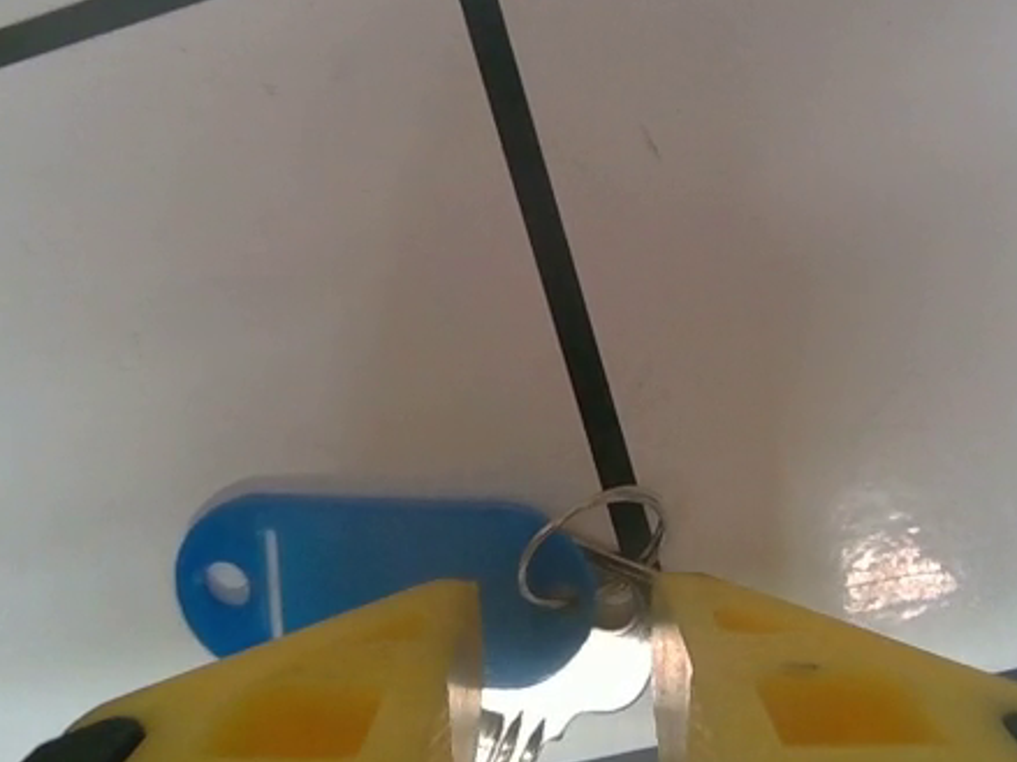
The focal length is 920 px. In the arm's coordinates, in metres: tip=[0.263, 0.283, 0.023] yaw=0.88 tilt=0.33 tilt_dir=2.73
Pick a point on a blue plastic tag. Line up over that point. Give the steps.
Blue plastic tag: pixel (272, 563)
Spot straight below the gripper: (574, 575)
Error right in the picture ≈ -0.035 m
Error up in the picture ≈ 0.001 m
Picture right, in the arm's axes = (cos(yaw), sin(yaw)) = (cos(0.88), sin(0.88)) = (0.637, 0.771)
Picture up, in the arm's axes = (-sin(yaw), cos(yaw)) = (-0.771, 0.637)
Move = error right · picture right + error up · picture up = -0.035 · (0.637, 0.771) + 0.001 · (-0.771, 0.637) = (-0.023, -0.026) m
New position = tip + move = (0.263, 0.283) + (-0.023, -0.026) = (0.240, 0.257) m
Distance to move = √((-0.023)² + (-0.026)²) = 0.035 m
Already lined up (within 0.02 m)? 0.035 ≥ 0.02, so no
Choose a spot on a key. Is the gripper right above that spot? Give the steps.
Key: pixel (605, 675)
Spot straight below the gripper: (574, 575)
Error right in the picture ≈ 0.004 m
Error up in the picture ≈ -0.014 m
Picture right, in the arm's axes = (cos(yaw), sin(yaw)) = (cos(0.88), sin(0.88)) = (0.637, 0.771)
Picture up, in the arm's axes = (-sin(yaw), cos(yaw)) = (-0.771, 0.637)
Move = error right · picture right + error up · picture up = 0.004 · (0.637, 0.771) + (-0.014) · (-0.771, 0.637) = (0.013, -0.006) m
New position = tip + move = (0.263, 0.283) + (0.013, -0.006) = (0.276, 0.277) m
Distance to move = √(0.013² + (-0.006)²) = 0.014 m
Lined up (within 0.02 m)? 0.014 < 0.02, so yes
